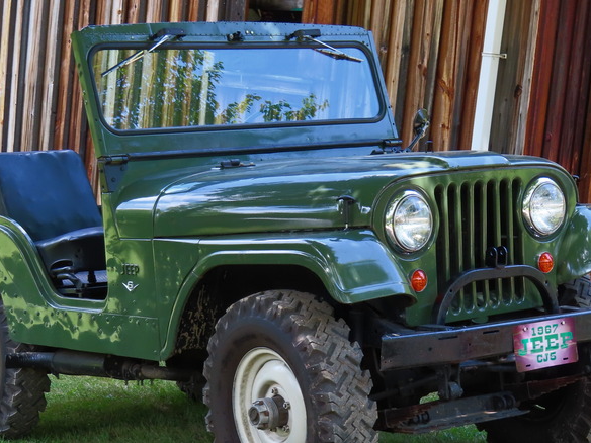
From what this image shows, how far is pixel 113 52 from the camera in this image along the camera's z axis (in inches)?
202

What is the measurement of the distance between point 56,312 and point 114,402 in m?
1.48

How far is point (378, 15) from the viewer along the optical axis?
26.0 feet

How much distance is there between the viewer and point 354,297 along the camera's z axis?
147 inches

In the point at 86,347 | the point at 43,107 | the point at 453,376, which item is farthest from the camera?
the point at 43,107

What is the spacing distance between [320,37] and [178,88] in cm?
84

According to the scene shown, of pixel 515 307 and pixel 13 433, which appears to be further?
pixel 13 433

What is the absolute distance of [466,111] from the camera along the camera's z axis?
820 centimetres

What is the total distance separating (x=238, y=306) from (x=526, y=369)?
1073mm

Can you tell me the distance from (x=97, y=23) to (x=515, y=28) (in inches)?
122

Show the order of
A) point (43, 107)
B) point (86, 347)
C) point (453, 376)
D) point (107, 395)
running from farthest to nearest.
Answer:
1. point (43, 107)
2. point (107, 395)
3. point (86, 347)
4. point (453, 376)

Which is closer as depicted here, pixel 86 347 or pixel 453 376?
pixel 453 376

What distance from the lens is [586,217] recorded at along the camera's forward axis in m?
4.60

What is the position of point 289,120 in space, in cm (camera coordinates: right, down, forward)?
(-3, -47, 535)

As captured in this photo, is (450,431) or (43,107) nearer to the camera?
(450,431)

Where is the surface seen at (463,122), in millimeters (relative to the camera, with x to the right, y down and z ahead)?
(1209, -708, 8198)

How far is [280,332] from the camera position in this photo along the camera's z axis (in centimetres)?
401

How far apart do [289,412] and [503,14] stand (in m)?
4.91

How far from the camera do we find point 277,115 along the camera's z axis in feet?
17.5

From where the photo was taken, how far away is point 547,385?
14.7 ft

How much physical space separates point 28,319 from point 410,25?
3876 mm

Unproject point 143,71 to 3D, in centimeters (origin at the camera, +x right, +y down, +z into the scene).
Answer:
(-69, -69, 519)

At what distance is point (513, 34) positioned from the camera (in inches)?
328
